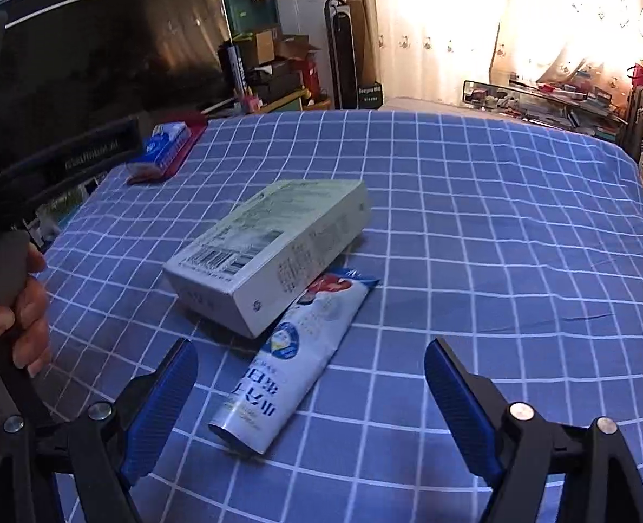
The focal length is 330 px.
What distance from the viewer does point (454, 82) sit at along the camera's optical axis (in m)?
2.148

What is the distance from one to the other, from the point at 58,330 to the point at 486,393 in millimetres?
271

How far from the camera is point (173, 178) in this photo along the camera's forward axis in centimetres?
34.5

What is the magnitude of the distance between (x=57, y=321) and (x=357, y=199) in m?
0.246

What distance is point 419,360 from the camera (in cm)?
15.8

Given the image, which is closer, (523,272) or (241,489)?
(241,489)

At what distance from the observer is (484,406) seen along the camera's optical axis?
72mm

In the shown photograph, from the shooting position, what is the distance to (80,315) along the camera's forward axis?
0.202m

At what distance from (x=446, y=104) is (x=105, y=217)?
247.5cm

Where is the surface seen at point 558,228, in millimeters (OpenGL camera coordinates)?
(188, 25, -214)

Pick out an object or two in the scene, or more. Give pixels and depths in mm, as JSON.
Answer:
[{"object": "blue checked tablecloth", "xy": [476, 227], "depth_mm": 226}]

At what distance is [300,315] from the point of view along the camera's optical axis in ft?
0.542

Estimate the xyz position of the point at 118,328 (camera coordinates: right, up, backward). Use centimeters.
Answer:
(-13.6, -4.6, -19.1)

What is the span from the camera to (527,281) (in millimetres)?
183

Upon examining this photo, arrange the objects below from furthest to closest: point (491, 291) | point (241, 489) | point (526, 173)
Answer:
point (526, 173)
point (491, 291)
point (241, 489)

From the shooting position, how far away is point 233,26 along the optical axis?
1.777m

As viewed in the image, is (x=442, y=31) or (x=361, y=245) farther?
(x=442, y=31)

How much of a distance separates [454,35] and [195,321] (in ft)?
8.733
